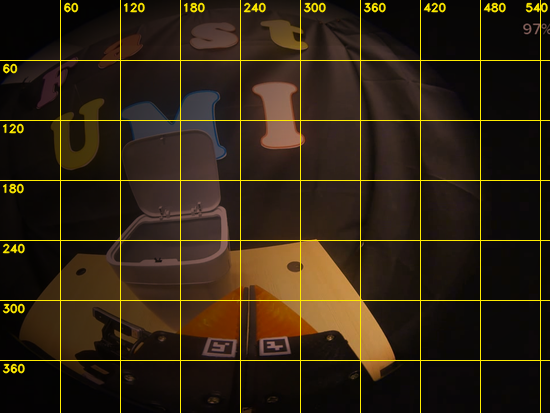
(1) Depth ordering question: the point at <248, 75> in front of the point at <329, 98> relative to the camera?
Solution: Yes
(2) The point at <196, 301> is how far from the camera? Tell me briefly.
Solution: Looks like 23.8cm.
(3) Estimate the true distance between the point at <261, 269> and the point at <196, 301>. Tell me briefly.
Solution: approx 33.7cm
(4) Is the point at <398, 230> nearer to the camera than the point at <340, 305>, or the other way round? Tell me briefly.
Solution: The point at <340, 305>, by the look of it.
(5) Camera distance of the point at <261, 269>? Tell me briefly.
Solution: Roughly 56.1cm from the viewpoint.
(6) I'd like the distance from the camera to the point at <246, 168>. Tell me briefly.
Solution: Maybe 62.8cm.
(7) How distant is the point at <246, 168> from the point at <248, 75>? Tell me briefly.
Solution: Close to 39.9cm.
